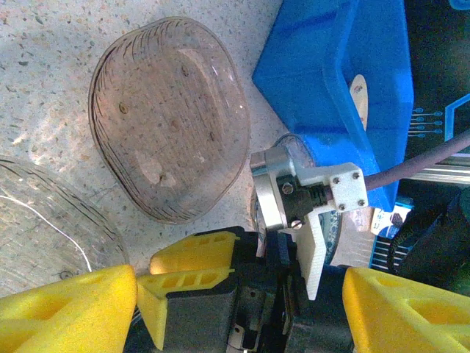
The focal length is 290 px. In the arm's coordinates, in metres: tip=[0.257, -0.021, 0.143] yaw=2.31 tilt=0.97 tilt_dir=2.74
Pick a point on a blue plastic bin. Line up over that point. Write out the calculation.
Blue plastic bin: pixel (324, 42)
Where the gripper would land: (66, 215)
Offset right in the picture ≈ 0.189 m
Offset up in the picture ≈ 0.133 m
Picture right, in the arm's axes = (cos(yaw), sin(yaw)) = (cos(2.31), sin(2.31)) = (-0.674, 0.739)
Picture up, in the arm's axes = (-sin(yaw), cos(yaw)) = (-0.739, -0.674)
Move = offset right × picture right + offset up × picture up = 0.189 × (-0.674, 0.739) + 0.133 × (-0.739, -0.674) = (-0.226, 0.050) m
New position = tip + move = (0.257, -0.021) + (-0.226, 0.050) = (0.031, 0.029) m
Distance to move = √((-0.226)² + 0.050²) = 0.231 m
Lined up to begin with (within 0.02 m)? 0.231 ≥ 0.02, so no
